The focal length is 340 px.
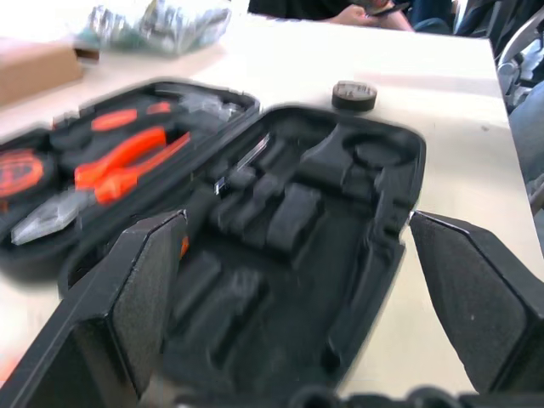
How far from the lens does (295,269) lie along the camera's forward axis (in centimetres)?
19.3

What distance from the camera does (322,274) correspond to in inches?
7.50

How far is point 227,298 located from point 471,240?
11.1 centimetres

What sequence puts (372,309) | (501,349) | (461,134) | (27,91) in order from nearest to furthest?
(501,349) → (372,309) → (461,134) → (27,91)

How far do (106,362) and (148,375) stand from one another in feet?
0.045

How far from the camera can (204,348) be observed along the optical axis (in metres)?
0.138

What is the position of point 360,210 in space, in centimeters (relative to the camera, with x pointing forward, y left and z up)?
(23.1, -6.1, -0.3)

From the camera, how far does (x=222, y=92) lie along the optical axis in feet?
1.136

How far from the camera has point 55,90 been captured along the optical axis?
44.5 centimetres

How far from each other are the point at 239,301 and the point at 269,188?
8.8 centimetres

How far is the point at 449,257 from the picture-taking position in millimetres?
83

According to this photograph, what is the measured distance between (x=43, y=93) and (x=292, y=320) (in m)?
0.459

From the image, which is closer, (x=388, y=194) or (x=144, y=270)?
(x=144, y=270)

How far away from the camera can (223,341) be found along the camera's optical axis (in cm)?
14.5

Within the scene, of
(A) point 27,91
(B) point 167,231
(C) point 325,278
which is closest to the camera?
(B) point 167,231

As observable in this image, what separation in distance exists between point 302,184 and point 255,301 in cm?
10.9

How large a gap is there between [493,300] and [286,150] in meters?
0.228

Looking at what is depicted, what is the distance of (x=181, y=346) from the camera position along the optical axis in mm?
138

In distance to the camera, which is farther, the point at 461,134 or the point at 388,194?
the point at 461,134

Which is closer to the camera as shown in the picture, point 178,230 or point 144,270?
point 144,270

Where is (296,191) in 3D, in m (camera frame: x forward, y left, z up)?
(0.219, -0.016, 0.009)

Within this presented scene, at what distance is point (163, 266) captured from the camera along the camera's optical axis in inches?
3.25

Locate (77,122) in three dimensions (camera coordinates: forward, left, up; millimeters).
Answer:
(294, 171, 73)
